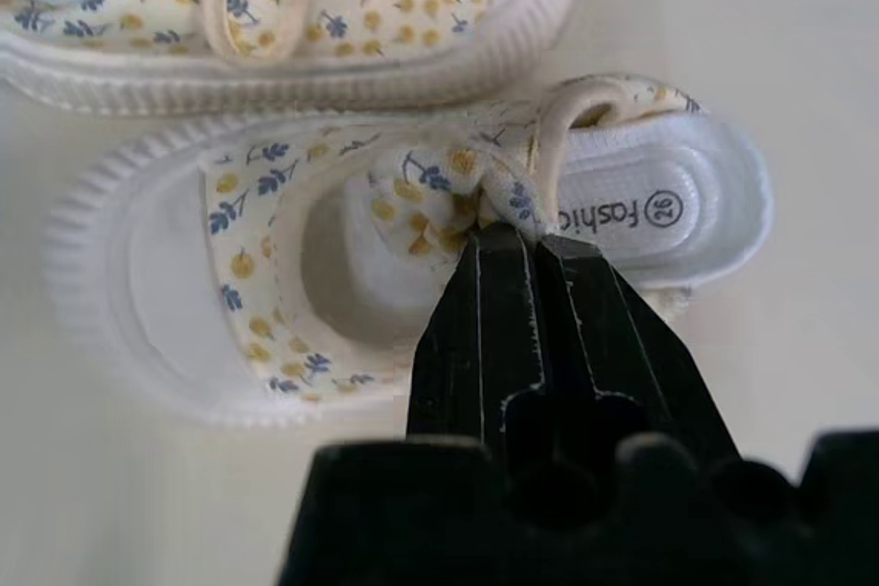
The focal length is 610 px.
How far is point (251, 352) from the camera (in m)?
0.138
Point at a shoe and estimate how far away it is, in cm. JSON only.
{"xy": [265, 299], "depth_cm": 13.5}
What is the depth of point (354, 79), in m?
0.177
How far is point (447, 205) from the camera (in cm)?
11.2
